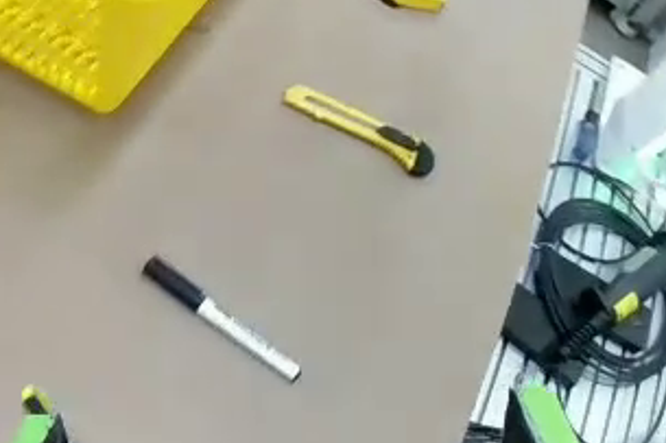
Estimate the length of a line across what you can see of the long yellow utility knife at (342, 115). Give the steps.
True size ≈ 14.5 cm
Opposite edges: (293, 87), (434, 167)
Size in the image = √((434 − 293)² + (167 − 87)²) = 162 px
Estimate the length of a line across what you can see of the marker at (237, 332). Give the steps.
True size ≈ 13.9 cm
Opposite edges: (147, 262), (297, 378)
Size in the image = √((297 − 147)² + (378 − 262)²) = 190 px
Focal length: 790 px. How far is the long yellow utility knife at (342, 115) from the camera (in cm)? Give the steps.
Distance = focal length × true size ÷ size in the image = 790 × 14.5 ÷ 162 = 70.7 cm
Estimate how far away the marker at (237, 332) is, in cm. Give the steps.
Distance = focal length × true size ÷ size in the image = 790 × 13.9 ÷ 190 = 57.8 cm
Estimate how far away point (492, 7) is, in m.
0.85
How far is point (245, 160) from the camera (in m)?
0.65
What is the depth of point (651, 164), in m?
0.93
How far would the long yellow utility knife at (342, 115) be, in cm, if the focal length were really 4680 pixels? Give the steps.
Distance = focal length × true size ÷ size in the image = 4680 × 14.5 ÷ 162 = 418.9 cm
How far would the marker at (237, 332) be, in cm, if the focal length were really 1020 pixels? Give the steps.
Distance = focal length × true size ÷ size in the image = 1020 × 13.9 ÷ 190 = 74.6 cm
